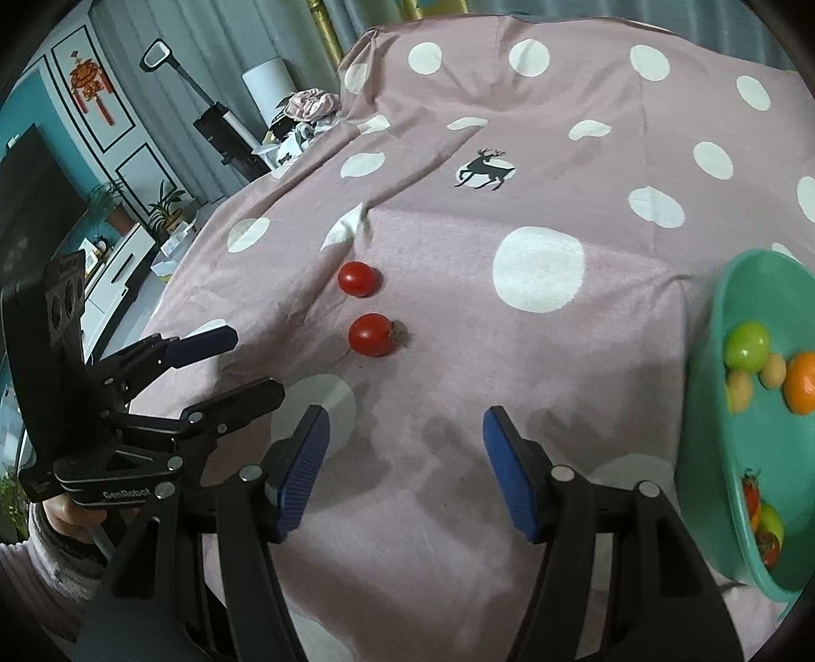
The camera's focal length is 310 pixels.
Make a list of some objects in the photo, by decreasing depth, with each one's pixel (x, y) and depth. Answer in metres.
green potted plant: [166, 214], 1.612 m
red tomato: [355, 278], 0.245 m
red tomato: [371, 334], 0.206 m

